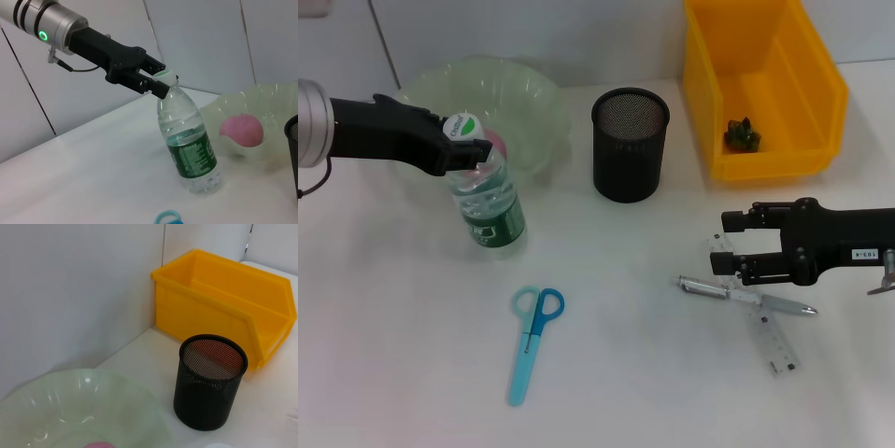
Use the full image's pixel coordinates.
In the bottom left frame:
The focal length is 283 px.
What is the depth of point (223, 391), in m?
0.337
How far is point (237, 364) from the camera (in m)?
0.362
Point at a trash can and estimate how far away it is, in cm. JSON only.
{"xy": [205, 303], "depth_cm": 43.6}
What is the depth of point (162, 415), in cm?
40.4
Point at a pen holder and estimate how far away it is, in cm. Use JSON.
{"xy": [210, 380], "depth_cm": 32.1}
